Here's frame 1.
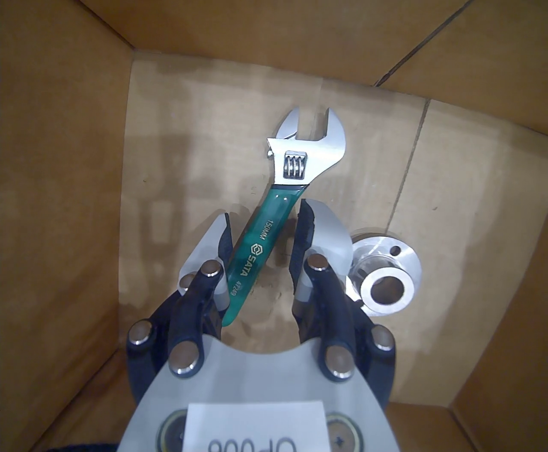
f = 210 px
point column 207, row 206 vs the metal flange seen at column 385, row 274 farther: Point column 207, row 206.
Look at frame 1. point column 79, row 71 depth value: 0.086 metres.
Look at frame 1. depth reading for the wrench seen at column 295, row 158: 0.116 metres.
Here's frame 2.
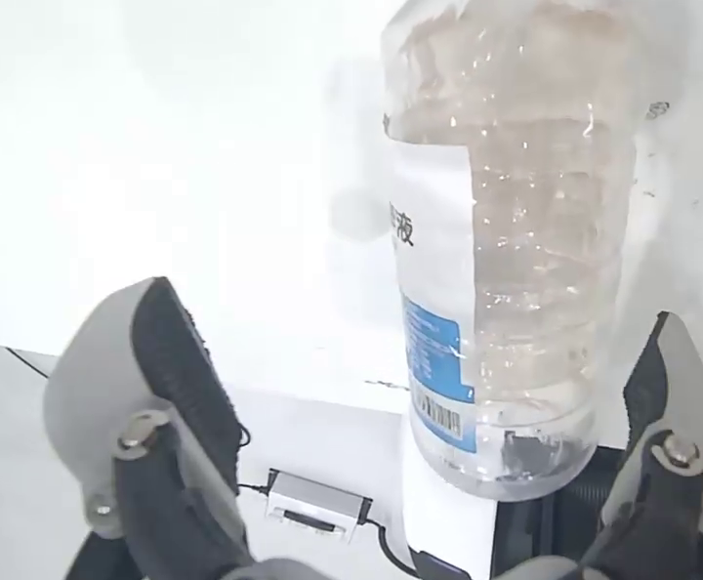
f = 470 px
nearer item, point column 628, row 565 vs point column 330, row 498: Point column 628, row 565.
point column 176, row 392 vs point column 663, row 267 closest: Point column 176, row 392.
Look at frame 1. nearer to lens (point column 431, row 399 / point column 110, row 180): Point column 110, row 180.
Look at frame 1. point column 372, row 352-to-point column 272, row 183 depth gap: 0.064 metres.
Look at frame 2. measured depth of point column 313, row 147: 0.169 metres.
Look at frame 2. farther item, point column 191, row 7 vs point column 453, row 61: Point column 191, row 7.
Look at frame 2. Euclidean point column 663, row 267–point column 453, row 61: 0.118 metres.
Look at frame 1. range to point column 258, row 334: 0.149 metres.
